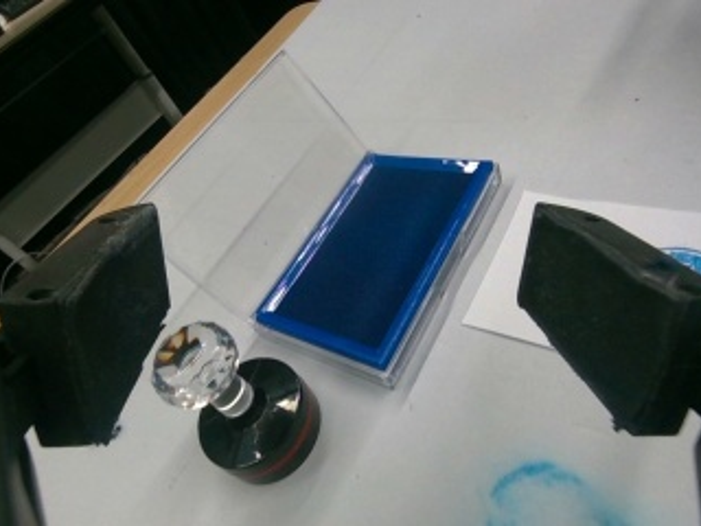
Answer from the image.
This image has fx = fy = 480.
Comparing how far the spot at (412, 244) and the spot at (522, 500) are from the camera, the farther is the spot at (412, 244).
Between the spot at (522, 500) and the spot at (132, 185), the distance is 18.2 in.
Seen from the camera, the spot at (132, 185) lies at a depth of 19.2 in.
The spot at (529, 382) and the spot at (662, 373) sit about 5.1 in from each other.
